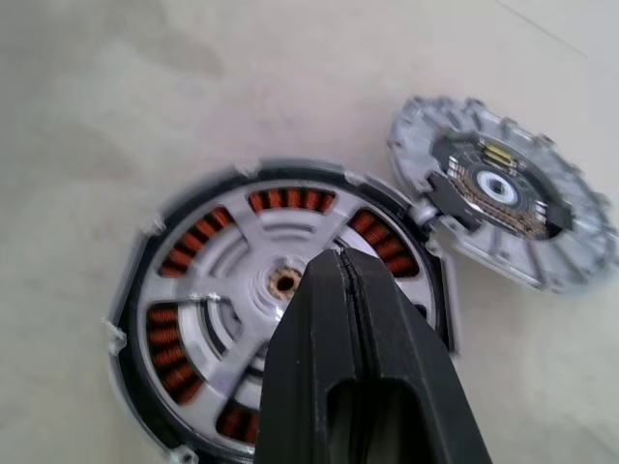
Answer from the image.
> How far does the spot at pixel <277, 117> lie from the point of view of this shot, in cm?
The spot at pixel <277, 117> sits about 18.3 centimetres away.
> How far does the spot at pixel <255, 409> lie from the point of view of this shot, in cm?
The spot at pixel <255, 409> sits about 10.2 centimetres away.
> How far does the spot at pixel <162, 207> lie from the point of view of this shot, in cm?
The spot at pixel <162, 207> sits about 15.3 centimetres away.
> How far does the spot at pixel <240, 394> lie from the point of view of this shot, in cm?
The spot at pixel <240, 394> sits about 10.5 centimetres away.
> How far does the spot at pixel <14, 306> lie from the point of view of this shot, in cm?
The spot at pixel <14, 306> sits about 12.7 centimetres away.
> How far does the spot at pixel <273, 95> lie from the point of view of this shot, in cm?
The spot at pixel <273, 95> sits about 19.1 centimetres away.
